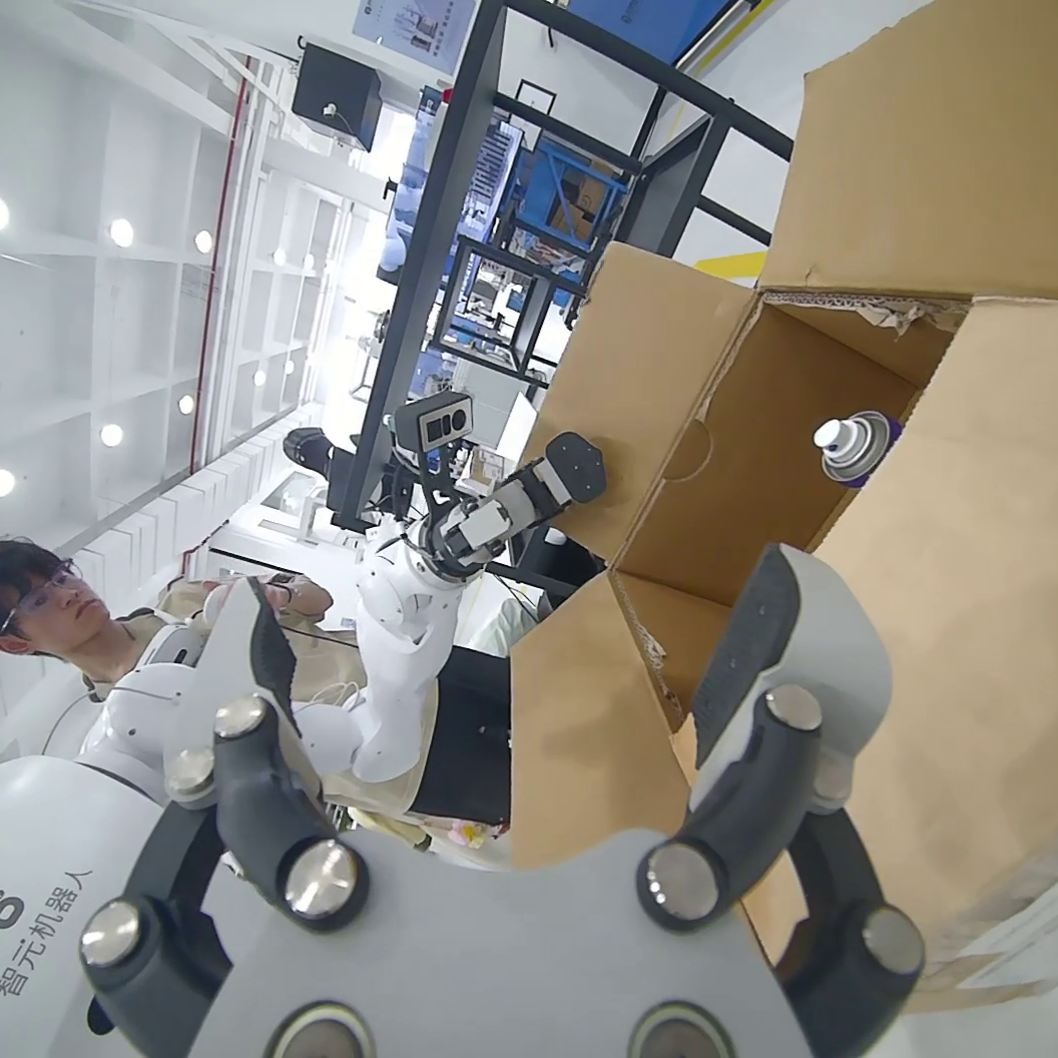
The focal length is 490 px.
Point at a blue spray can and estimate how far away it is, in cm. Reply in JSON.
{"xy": [854, 446], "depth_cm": 26.9}
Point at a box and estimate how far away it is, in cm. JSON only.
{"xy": [992, 144], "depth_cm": 14.7}
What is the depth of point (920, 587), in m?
0.155
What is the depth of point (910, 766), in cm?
14.3
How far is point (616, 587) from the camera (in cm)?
39.3
